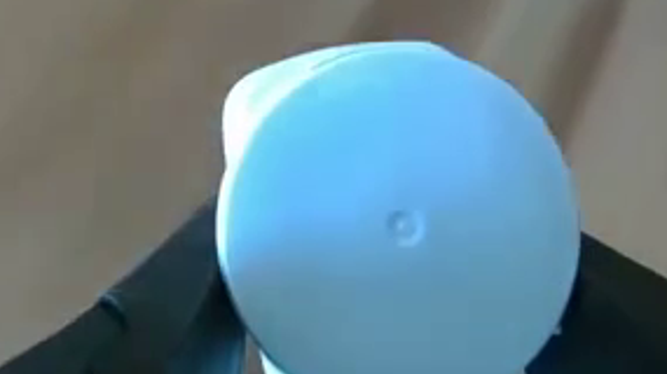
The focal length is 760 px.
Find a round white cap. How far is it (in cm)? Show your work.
Position in the image: (399, 204)
Endpoints: (218, 229), (576, 229)
Size in pixels = 576 - 218 = 358 px
Physical size ≈ 3.8 cm
Distance = focal length × physical size / size in pixels = 760 × 3.8 / 358 = 8.1 cm
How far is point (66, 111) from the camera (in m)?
0.256
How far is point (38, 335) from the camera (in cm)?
22.9
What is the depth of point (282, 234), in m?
0.080
